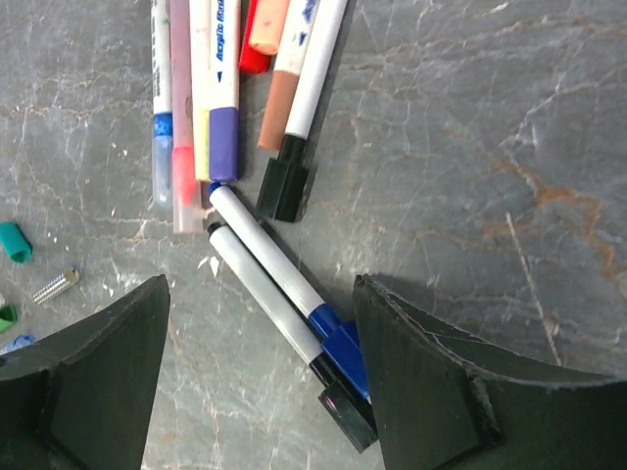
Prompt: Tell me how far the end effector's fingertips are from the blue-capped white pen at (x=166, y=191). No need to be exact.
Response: 8 cm

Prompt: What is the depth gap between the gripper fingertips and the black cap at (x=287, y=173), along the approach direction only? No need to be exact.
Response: 4 cm

